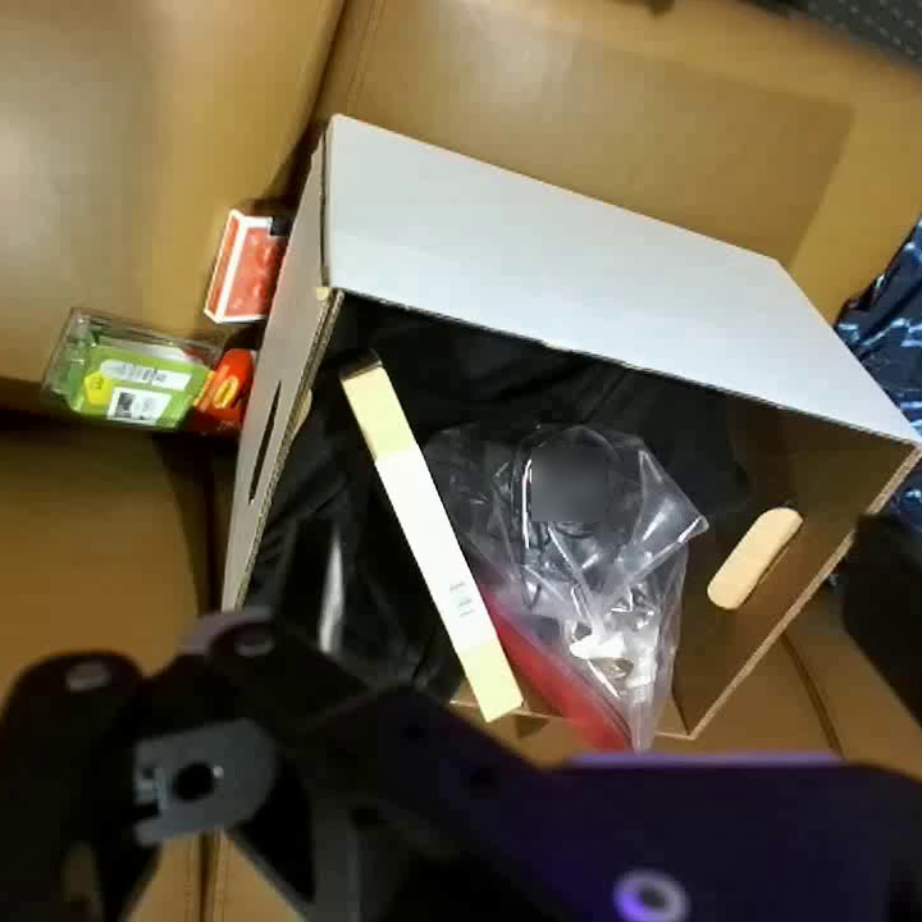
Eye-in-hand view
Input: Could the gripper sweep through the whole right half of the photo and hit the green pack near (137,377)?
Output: no
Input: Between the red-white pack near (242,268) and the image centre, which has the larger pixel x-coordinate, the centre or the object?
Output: the centre
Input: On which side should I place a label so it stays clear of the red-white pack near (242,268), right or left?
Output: right
